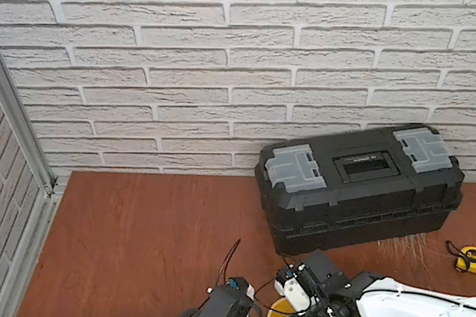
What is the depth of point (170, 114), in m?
1.123
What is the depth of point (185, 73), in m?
1.043
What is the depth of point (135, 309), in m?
1.008
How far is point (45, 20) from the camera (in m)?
0.949
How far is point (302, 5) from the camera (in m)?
0.927
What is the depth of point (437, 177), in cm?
101.1
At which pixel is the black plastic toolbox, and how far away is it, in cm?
(329, 194), 97.4 cm
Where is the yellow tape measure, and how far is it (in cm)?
(470, 259), 106.0 cm
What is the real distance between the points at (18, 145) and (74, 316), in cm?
43.3
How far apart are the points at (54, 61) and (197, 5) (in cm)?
32.7
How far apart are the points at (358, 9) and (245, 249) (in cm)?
53.7
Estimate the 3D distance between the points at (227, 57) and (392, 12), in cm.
33.3
